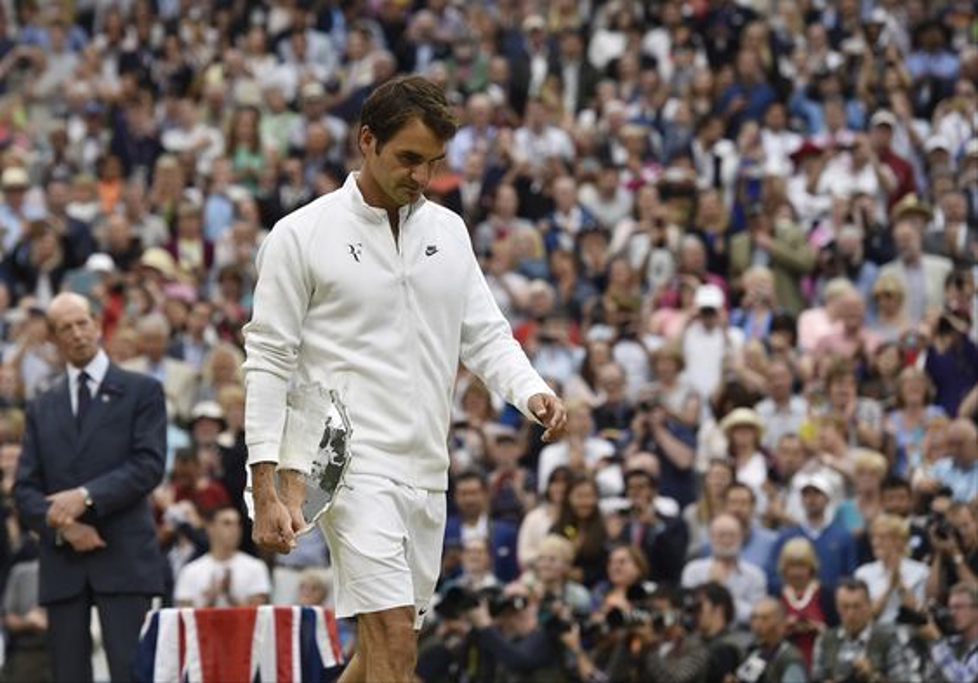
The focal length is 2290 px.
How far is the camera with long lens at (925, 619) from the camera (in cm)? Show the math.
Edges: (896, 619), (953, 625)
True size ≈ 31.5 cm
Apparent size = sqrt((953 - 896)^2 + (625 - 619)^2) = 57 px
Distance = focal length * true size / apparent size = 2290 * 31.5 / 57 = 1265.5 cm
